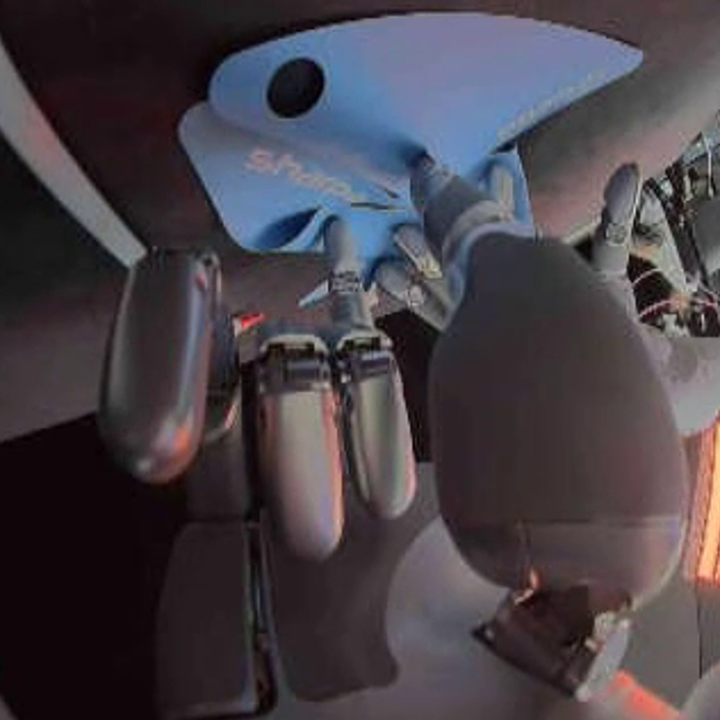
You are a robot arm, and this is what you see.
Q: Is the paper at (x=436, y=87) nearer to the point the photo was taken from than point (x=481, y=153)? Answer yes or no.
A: yes
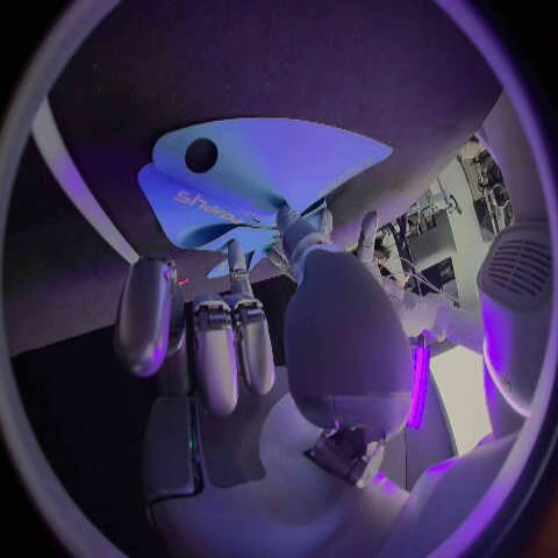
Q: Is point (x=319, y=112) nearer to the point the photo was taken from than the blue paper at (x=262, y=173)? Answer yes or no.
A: yes
